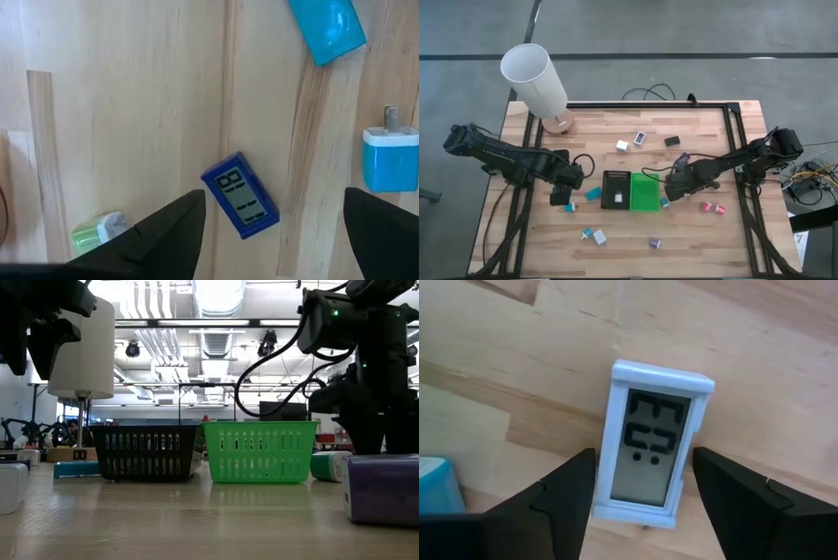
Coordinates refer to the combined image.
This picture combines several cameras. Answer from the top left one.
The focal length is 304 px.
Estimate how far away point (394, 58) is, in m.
0.21
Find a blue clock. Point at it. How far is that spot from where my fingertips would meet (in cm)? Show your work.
Where the fingertips would meet: at (277, 200), depth: about 11.0 cm
Blue clock: at (238, 196), depth: about 23.4 cm
Ahead = object depth - fingertip depth = 23.4 - 11.0 = 12.4 cm
Right of the fingertips: about -1.8 cm
Down from the fingertips: about 1.9 cm
Distance = sqrt(ahead^2 + right^2 + down^2) = sqrt(12.4^2 + (-1.8)^2 + 1.9^2) = 12.7 cm
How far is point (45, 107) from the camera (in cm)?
24.9
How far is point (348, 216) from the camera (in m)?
0.10
